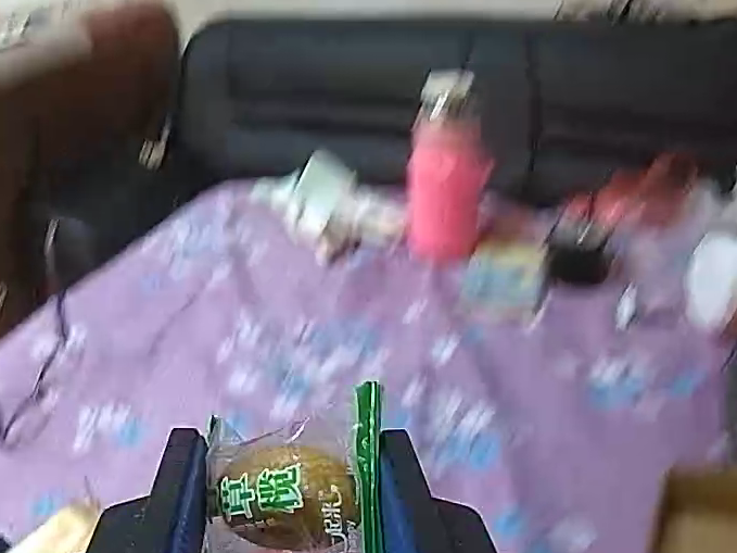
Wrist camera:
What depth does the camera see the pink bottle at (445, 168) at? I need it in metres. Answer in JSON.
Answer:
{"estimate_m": 0.657}
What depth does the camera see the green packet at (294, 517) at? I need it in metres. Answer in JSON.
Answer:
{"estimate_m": 0.111}
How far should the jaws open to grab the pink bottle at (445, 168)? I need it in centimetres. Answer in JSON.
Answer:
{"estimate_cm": 8.7}
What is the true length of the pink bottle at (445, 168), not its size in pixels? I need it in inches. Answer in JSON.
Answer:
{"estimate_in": 8.0}
